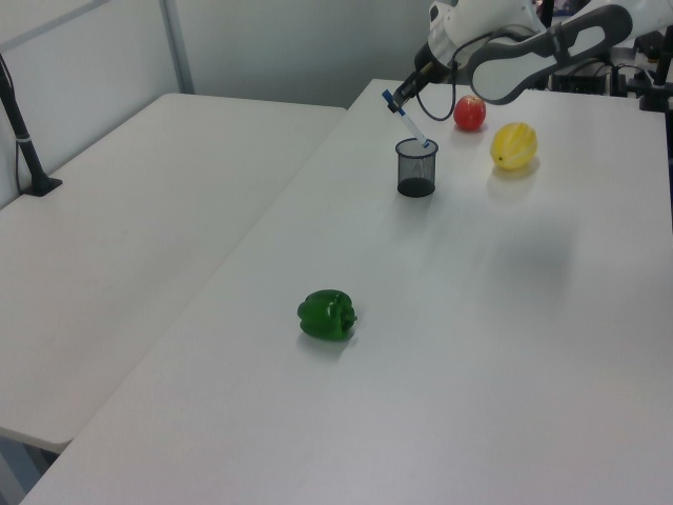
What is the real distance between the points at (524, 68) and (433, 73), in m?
0.222
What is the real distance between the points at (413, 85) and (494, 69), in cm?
22.9
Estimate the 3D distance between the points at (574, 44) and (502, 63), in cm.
11.0
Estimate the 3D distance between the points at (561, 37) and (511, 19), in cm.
13.3
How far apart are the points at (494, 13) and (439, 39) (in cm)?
11.7
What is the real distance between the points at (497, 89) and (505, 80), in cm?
2.0
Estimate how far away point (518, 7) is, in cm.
103.6
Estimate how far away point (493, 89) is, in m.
1.030
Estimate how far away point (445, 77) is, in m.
1.195
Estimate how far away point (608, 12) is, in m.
0.906
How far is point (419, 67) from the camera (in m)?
1.192
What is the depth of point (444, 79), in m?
1.200
